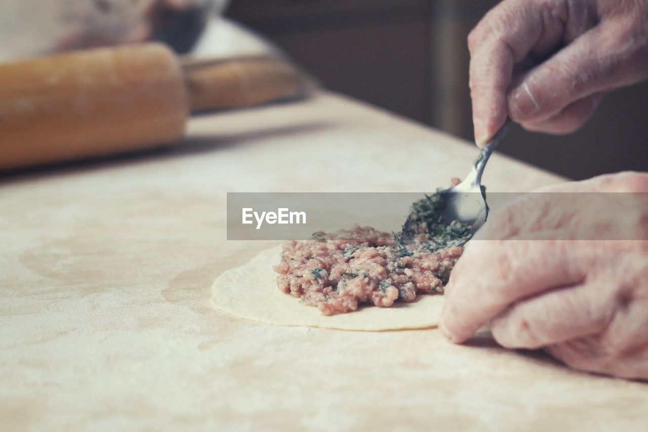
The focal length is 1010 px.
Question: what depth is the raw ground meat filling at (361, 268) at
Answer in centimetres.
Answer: About 47.6 centimetres

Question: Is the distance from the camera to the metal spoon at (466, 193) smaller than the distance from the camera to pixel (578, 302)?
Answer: Nope

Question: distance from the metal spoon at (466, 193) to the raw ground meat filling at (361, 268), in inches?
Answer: About 3.5 inches

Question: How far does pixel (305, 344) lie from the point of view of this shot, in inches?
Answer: About 17.4 inches

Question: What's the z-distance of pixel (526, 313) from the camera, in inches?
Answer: About 15.9 inches

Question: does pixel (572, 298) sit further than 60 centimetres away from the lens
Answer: Nope

